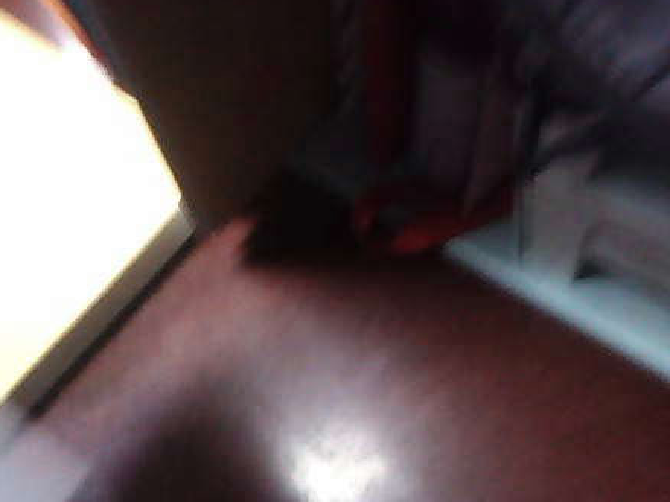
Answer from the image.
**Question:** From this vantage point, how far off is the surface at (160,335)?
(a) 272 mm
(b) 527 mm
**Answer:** (a) 272 mm

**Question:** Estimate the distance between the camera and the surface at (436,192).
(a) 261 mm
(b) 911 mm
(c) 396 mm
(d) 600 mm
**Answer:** (a) 261 mm

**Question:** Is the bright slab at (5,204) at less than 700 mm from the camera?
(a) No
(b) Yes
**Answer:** (b) Yes

